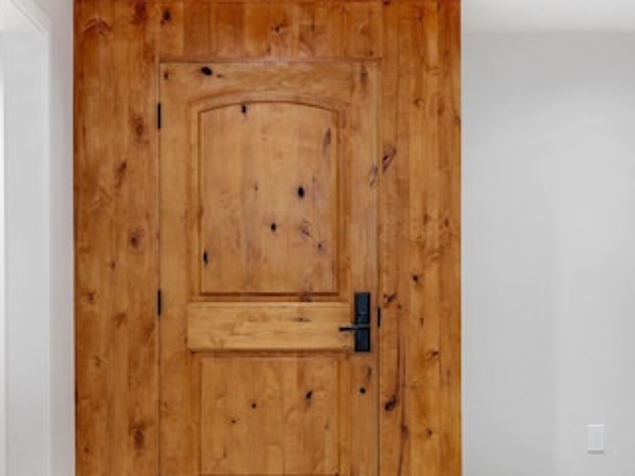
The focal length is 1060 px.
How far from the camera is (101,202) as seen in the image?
4.57 metres

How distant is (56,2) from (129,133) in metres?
0.63

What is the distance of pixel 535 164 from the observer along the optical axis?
17.6 ft

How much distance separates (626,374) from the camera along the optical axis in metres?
5.33

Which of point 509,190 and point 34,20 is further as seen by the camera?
point 509,190

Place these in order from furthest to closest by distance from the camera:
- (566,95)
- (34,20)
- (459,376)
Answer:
(566,95) > (459,376) > (34,20)

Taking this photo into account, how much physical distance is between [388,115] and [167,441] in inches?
67.1

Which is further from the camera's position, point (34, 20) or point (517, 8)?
point (517, 8)

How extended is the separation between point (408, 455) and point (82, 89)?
2.11 m

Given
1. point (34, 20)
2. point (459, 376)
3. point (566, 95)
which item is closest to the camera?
point (34, 20)

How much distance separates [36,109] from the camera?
13.3 feet

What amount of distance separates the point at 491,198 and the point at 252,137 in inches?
53.9

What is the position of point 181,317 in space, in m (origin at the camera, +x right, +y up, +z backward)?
(-0.59, -0.34, -4.58)

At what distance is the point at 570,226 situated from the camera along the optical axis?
17.5 ft

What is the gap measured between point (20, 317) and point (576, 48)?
120 inches

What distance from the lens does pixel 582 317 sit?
210 inches

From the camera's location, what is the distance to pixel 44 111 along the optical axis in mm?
4060

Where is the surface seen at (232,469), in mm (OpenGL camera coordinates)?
(-370, -1006, -4571)

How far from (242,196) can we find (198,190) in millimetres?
191

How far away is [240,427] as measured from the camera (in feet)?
15.0

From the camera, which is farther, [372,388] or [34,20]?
[372,388]

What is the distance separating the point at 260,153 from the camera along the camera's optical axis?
182 inches

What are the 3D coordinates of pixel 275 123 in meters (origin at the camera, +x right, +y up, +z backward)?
(-0.18, 0.49, -4.64)
